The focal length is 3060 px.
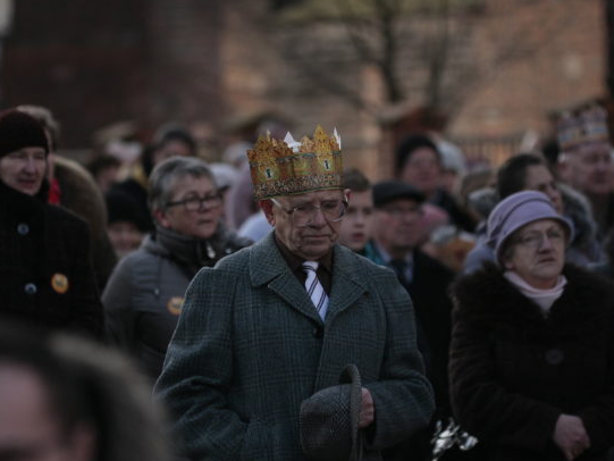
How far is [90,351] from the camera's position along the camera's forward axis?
504 centimetres

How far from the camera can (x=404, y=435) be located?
10.5 metres

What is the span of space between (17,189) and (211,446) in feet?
10.3

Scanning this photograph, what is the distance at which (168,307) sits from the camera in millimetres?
13826

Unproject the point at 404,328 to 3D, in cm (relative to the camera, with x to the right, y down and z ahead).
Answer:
(35, 35, 1084)

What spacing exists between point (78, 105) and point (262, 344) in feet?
151

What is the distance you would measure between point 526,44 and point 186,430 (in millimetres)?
42137

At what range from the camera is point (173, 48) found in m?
55.9

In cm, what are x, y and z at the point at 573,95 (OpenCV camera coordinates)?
(446, -225, 5120)

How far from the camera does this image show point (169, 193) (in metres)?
14.5

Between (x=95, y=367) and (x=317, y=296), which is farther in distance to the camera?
(x=317, y=296)

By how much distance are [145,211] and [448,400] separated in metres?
4.74

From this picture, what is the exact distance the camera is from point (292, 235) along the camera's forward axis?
10742mm

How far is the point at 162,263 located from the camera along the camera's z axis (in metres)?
14.2

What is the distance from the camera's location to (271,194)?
11.0 metres

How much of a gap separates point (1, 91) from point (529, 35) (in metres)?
10.8

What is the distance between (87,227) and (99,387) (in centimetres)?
847

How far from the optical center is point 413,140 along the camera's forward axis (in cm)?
2224

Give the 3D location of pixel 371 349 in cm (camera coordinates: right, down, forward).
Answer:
(22, 41, 1059)

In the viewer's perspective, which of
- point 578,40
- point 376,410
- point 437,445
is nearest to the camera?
point 376,410

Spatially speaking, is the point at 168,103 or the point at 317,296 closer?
the point at 317,296

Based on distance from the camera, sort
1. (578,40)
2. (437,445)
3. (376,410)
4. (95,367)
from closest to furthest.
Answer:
(95,367) < (376,410) < (437,445) < (578,40)

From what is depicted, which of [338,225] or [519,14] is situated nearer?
[338,225]
